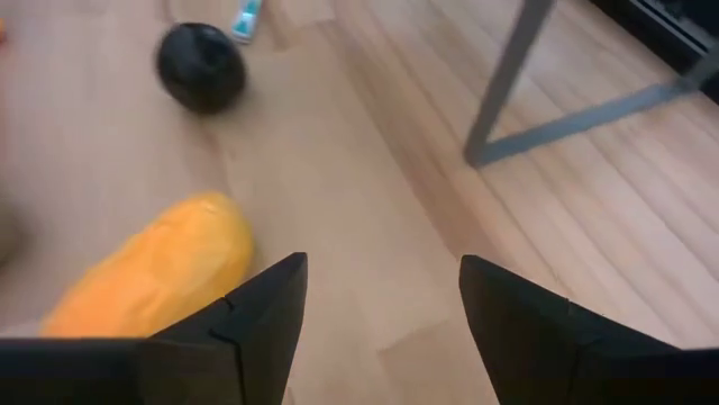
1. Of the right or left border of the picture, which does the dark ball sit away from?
Right.
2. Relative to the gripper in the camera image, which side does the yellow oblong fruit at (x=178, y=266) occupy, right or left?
Left.
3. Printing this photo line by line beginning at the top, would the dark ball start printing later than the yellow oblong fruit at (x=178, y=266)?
No.
